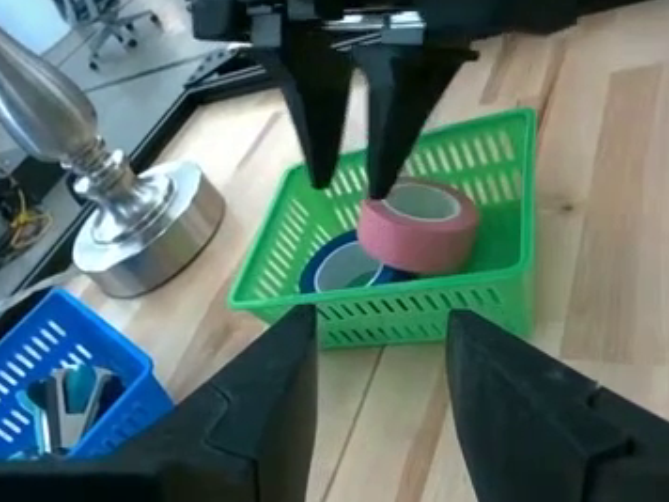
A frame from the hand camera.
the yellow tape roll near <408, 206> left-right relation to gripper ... Yellow tape roll not found.
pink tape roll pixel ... <416, 228>
